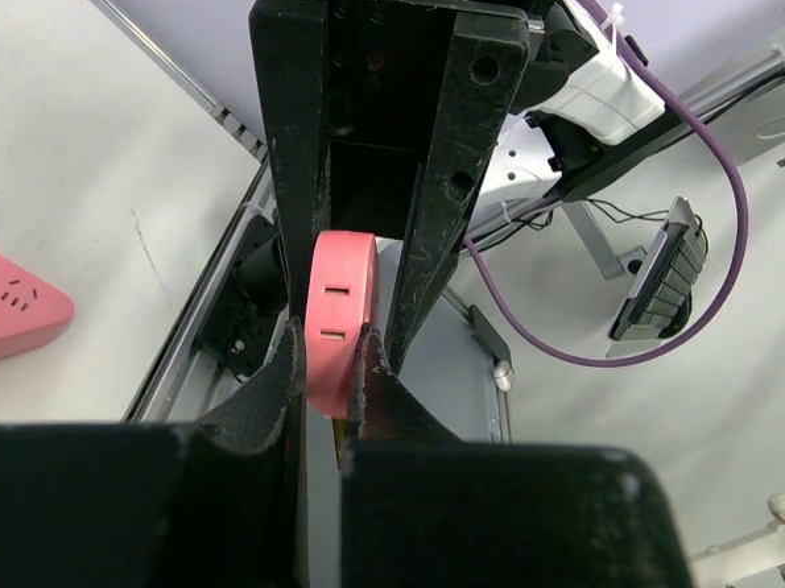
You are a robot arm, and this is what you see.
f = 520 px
Only counting the approach direction, the pink triangular socket block is forward of the fingertip plane by 9.6 cm.
To reach the pink triangular socket block, the hand has to go left.
